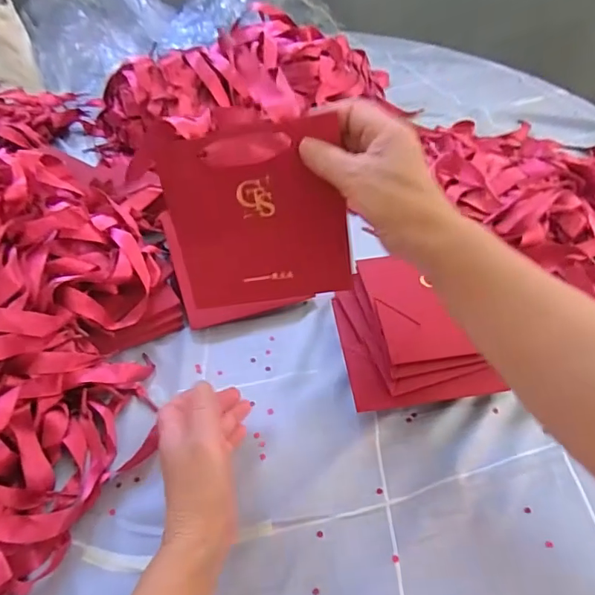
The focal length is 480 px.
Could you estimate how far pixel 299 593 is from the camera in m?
0.33

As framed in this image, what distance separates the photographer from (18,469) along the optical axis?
36.0 centimetres

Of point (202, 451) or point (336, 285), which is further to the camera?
point (336, 285)

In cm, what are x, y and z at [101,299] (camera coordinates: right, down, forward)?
(-20.1, 0.5, 49.1)

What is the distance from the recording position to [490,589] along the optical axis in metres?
0.33

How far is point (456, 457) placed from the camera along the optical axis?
1.298ft

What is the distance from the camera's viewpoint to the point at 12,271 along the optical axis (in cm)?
40.7

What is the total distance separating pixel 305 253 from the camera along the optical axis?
40.6cm

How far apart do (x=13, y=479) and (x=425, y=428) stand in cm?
34.4

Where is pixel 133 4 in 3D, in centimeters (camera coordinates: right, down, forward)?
(-36.6, -63.9, 114.8)

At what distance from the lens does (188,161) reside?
0.38 meters

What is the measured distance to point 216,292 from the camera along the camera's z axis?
417mm

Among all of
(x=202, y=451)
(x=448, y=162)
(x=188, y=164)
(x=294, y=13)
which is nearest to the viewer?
(x=202, y=451)

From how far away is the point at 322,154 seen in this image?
1.149 feet

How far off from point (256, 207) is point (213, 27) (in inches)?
40.49

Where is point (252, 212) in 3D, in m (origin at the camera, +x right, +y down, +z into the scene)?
(-0.036, -0.064, 0.390)

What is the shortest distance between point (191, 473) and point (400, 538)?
0.568ft

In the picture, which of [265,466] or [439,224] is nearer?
[439,224]

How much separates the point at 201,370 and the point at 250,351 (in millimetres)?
54

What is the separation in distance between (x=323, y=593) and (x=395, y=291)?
26.5 centimetres

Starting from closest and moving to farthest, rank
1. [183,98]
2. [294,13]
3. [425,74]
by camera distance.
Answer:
1. [183,98]
2. [425,74]
3. [294,13]

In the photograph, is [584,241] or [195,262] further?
[584,241]

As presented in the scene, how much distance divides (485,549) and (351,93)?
74.5 cm
